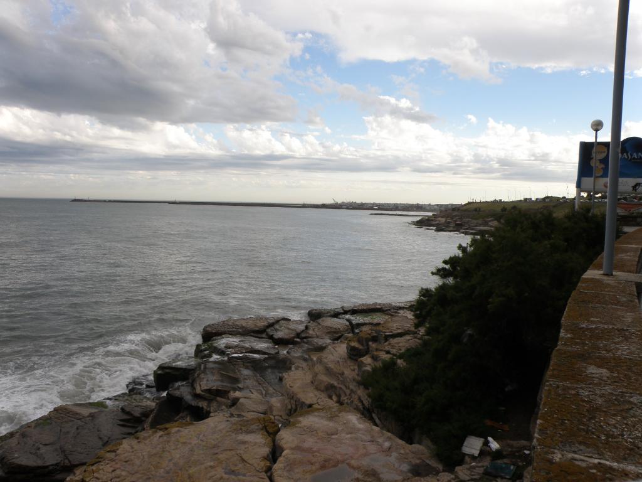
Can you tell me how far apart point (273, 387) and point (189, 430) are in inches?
243

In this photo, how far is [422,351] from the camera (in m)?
12.5

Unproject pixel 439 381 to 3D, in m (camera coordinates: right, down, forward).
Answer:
(2.52, 2.98, 9.61)

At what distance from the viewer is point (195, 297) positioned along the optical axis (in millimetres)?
29391

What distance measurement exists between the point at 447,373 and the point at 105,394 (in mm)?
11548

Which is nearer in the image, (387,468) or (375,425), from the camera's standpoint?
(387,468)

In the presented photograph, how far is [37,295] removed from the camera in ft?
92.9

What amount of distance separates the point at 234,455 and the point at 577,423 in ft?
19.5

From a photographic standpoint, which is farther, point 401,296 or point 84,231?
point 84,231

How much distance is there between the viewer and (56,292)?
1152 inches

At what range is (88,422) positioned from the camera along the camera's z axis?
11.9 m

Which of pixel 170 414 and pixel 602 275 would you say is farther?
pixel 170 414

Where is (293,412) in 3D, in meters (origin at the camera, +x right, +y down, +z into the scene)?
(-0.70, 4.32, 11.37)

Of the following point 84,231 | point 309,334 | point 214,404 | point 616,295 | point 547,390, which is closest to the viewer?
point 547,390

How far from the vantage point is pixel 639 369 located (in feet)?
12.7

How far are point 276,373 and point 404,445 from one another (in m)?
8.71

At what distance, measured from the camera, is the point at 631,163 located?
17781mm

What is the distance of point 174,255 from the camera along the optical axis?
49.4 meters

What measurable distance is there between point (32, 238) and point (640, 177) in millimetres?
69228

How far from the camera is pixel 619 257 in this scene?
10.1 metres

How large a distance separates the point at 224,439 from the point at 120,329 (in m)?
16.2

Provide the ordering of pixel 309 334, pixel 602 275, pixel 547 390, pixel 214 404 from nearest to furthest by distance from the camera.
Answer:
pixel 547 390 < pixel 602 275 < pixel 214 404 < pixel 309 334

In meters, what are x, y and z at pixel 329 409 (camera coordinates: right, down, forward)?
(0.18, 3.61, 9.67)
